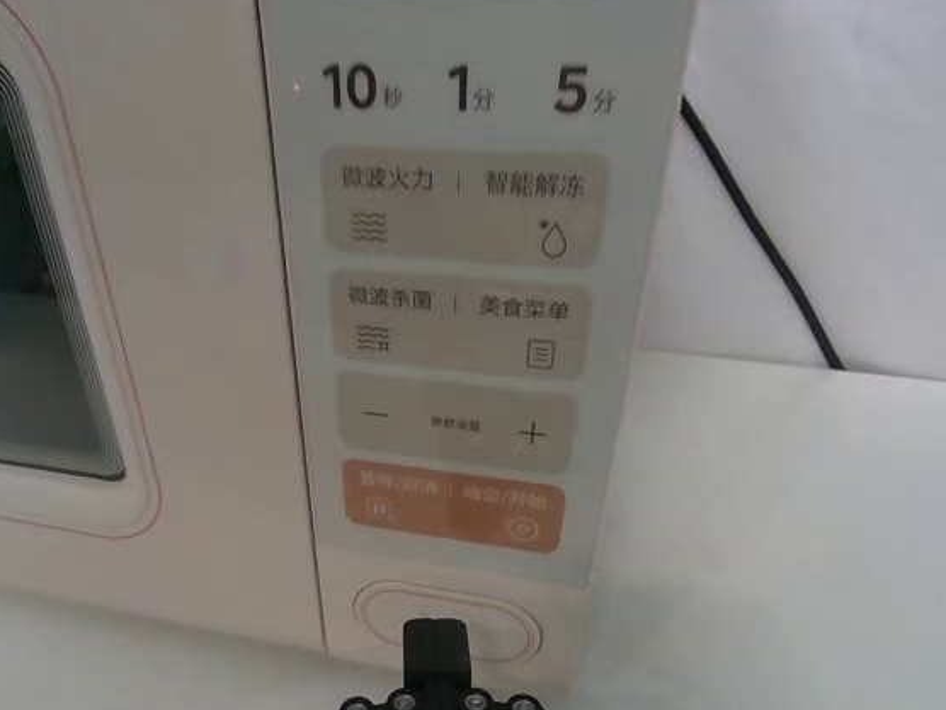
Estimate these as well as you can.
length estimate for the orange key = 0.06 m
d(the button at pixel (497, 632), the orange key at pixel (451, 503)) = 0.05 m
